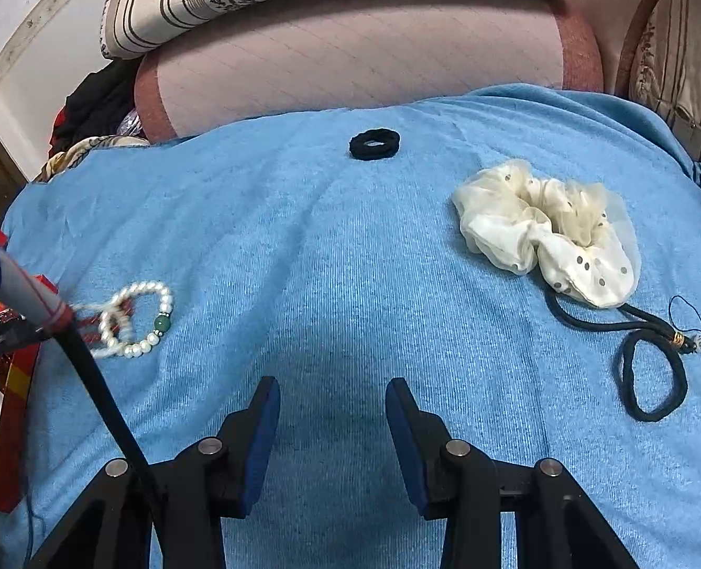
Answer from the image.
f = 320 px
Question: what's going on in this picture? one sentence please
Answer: a two-fingered black gripper is held over a blue cloth with a few hair ties, a pale scrunchie and some beaded bracelets lying on it, and rolled or cushioned fabric at the back.

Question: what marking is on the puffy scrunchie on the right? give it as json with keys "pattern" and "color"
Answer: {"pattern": "small scattered dots", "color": "dark"}

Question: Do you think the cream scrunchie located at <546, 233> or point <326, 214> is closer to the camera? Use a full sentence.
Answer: In the comparison between the cream scrunchie located at <546, 233> and point <326, 214>, the closer to the camera is the cream scrunchie located at <546, 233>.

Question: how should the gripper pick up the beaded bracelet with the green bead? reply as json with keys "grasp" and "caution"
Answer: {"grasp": "pinch one side of the beaded loop gently and lift straight up", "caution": "it overlaps other strands, so lift slowly to avoid snagging or pulling them along"}

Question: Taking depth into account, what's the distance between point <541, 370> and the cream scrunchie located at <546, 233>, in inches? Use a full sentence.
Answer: The distance from point <541, 370> to the cream scrunchie located at <546, 233> is 3 inches.

